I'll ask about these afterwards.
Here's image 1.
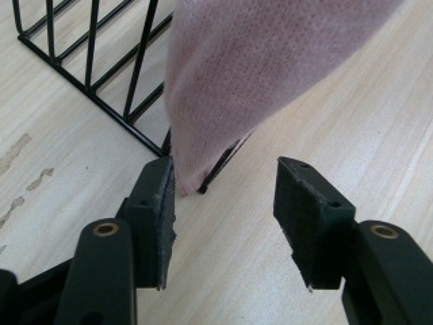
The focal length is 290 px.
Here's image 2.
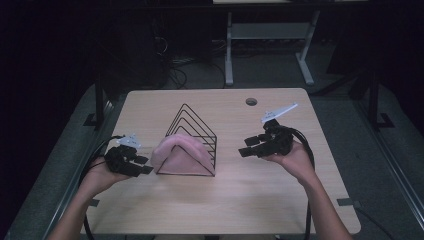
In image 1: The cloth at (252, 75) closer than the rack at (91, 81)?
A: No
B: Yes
B
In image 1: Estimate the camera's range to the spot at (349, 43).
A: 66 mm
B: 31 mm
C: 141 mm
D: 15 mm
A
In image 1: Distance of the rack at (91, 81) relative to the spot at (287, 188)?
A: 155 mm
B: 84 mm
A
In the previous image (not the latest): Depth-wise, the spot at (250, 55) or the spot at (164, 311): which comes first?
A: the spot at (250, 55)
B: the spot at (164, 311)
A
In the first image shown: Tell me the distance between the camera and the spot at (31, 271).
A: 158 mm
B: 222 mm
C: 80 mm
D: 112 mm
A
